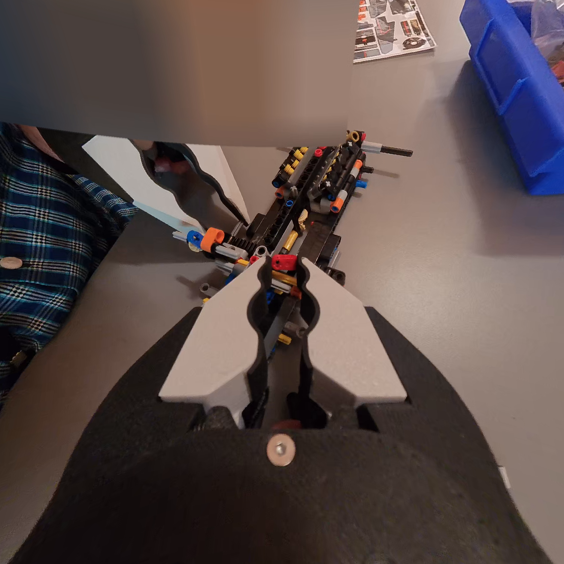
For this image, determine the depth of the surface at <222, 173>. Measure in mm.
around 175 mm
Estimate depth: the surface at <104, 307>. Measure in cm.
around 19.5 cm
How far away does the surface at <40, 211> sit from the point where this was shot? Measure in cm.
around 18.2 cm
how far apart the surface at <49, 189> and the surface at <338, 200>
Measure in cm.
around 22.3 cm
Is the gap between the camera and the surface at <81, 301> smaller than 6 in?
no
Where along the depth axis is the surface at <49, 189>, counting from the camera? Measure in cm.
around 19.1 cm
